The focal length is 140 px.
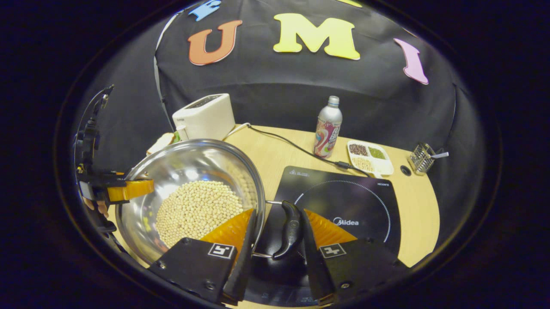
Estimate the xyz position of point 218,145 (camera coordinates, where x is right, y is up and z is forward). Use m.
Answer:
(-0.097, 0.023, 0.219)

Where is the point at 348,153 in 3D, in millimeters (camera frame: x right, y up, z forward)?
(239, 14, 413)

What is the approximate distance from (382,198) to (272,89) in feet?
1.92

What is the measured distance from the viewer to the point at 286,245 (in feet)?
0.30

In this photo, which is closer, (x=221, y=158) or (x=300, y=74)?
(x=221, y=158)

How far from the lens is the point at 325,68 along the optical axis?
1.377 feet

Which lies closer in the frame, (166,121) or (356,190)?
(356,190)

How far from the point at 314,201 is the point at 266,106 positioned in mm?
515

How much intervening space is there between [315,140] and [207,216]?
0.35 metres

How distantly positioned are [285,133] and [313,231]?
0.46m

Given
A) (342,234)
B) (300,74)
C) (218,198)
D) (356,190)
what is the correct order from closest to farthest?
(342,234), (218,198), (356,190), (300,74)

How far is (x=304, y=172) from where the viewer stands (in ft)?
0.96

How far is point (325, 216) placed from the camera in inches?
8.17

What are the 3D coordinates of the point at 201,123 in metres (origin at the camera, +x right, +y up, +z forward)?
(-0.214, 0.110, 0.346)

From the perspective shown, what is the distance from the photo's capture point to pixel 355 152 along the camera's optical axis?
15.88 inches

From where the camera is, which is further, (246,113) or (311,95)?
(246,113)

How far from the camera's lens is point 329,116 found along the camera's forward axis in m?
0.32

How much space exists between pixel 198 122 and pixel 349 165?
44.5cm

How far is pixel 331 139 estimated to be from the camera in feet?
1.18

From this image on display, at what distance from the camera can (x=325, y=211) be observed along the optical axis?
0.708 ft

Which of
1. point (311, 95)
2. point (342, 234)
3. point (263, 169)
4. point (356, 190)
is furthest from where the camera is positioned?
point (311, 95)

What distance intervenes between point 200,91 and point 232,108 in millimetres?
212

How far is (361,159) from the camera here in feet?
1.23
